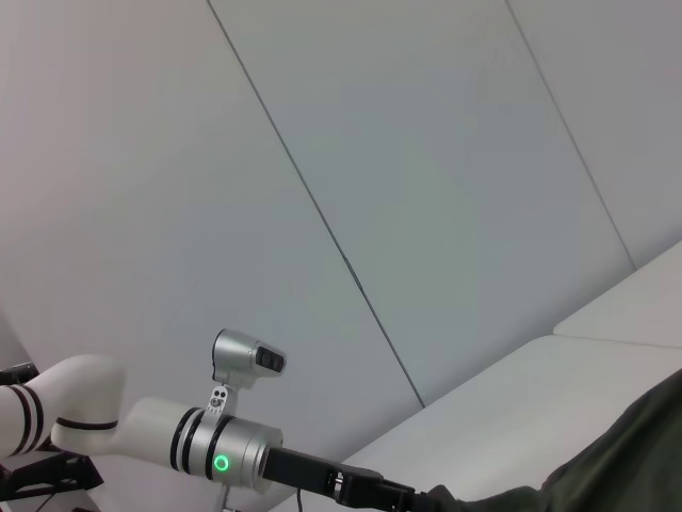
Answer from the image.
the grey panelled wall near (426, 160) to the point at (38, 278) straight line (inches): 20.6
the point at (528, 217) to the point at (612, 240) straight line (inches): 5.6
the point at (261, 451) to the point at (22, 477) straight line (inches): 47.5
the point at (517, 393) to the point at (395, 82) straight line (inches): 17.4
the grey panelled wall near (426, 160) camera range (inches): 35.7
